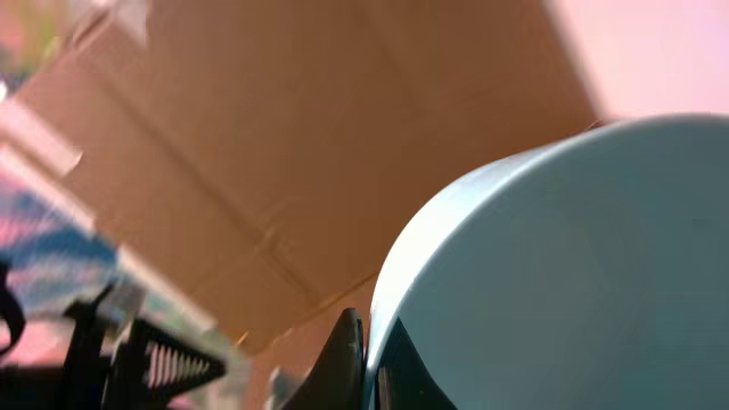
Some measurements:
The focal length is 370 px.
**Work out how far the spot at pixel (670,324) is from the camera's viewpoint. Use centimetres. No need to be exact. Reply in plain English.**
From the viewpoint of this photo, the spot at pixel (670,324) is 14 cm away.

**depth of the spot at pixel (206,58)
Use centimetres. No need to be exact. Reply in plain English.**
In camera coordinates, the spot at pixel (206,58) has a depth of 56 cm.

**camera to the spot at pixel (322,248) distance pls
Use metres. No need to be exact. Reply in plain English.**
The spot at pixel (322,248) has a depth from the camera of 0.69 m.

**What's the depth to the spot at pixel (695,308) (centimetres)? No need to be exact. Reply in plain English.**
The spot at pixel (695,308) appears at a camera distance of 14 cm.

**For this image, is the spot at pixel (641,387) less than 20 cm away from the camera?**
Yes

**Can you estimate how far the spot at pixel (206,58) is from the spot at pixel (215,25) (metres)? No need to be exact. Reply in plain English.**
The Euclidean distance from the spot at pixel (215,25) to the spot at pixel (206,58) measures 0.05 m.

